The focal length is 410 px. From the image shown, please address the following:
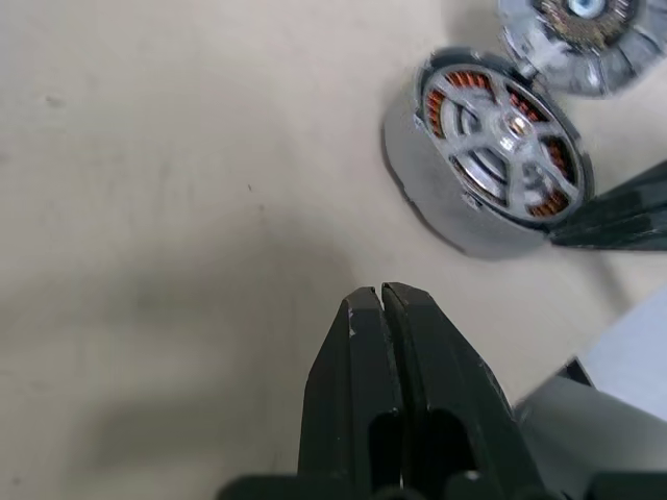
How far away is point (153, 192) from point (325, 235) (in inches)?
2.15

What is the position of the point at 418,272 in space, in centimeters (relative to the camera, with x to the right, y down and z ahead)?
(2.9, 0.7, 15.0)

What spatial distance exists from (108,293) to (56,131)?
0.165ft

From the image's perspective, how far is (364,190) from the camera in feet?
0.498

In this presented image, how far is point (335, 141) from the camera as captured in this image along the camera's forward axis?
15.4cm

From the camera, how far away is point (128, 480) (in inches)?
3.61

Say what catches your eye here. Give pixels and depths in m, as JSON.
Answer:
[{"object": "motor housing", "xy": [438, 197], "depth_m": 0.146}]

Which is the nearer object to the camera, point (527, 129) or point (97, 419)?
point (97, 419)

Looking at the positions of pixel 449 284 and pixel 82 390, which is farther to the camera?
pixel 449 284

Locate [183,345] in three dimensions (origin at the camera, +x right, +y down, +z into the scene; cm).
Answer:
(-4.0, 2.4, 10.6)

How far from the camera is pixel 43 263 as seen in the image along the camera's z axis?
10.1cm

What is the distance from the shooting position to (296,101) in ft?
0.501

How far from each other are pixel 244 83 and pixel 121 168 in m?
0.054

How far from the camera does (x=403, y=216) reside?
157mm

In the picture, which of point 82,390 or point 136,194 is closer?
point 82,390

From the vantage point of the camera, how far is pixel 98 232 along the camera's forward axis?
0.358 ft

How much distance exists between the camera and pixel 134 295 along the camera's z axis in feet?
0.350

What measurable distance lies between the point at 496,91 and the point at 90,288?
160mm
